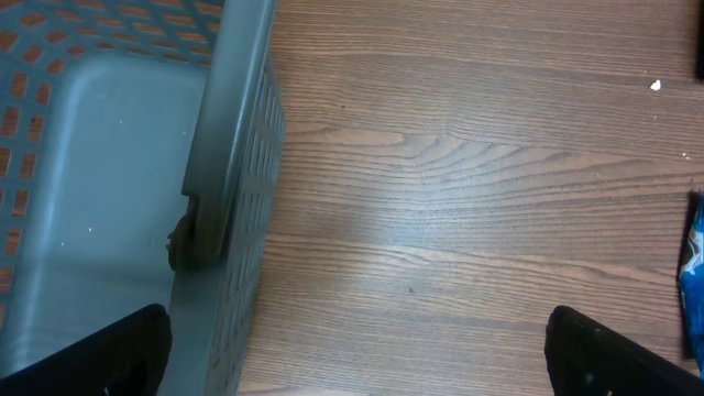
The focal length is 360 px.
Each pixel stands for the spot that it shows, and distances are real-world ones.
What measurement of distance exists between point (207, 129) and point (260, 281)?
0.269 metres

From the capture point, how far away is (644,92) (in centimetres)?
40.3

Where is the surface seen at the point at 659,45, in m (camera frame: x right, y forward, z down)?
(0.349, 0.405, -0.176)

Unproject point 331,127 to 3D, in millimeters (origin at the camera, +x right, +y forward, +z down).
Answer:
(-25, 396, -80)

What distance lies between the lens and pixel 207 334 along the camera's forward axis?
6.04 inches

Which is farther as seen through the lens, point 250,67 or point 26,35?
point 26,35

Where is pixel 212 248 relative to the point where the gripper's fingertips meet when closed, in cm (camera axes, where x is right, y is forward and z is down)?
(-5.9, 5.6, -1.3)

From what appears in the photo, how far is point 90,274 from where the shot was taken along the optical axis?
0.380m

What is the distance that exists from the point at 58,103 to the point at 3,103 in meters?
0.057

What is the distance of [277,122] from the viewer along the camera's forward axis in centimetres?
32.7

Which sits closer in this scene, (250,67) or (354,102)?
(250,67)

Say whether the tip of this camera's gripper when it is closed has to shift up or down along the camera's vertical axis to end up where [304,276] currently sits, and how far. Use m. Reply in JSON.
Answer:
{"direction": "down", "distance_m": 0.051}

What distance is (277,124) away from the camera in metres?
0.328

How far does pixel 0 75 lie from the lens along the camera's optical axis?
30.8 cm

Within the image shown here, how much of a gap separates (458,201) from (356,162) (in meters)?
0.120

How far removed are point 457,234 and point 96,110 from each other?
1.371ft

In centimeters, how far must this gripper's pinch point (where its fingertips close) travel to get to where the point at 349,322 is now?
31.2

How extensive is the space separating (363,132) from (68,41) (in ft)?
0.984

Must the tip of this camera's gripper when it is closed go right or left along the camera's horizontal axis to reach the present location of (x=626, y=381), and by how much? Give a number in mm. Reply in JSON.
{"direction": "right", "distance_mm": 50}

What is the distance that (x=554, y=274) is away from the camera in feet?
1.299

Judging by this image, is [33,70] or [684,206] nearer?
[33,70]

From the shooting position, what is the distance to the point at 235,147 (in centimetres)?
15.2

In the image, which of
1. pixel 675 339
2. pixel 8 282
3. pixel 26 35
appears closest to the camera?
pixel 26 35

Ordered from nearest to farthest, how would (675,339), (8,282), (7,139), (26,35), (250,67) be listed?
(250,67) → (26,35) → (7,139) → (8,282) → (675,339)

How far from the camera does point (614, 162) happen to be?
1.314ft

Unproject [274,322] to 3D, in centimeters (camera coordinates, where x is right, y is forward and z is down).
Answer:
(-8.7, 38.9, 13.5)

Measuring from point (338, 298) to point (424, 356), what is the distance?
0.375 ft
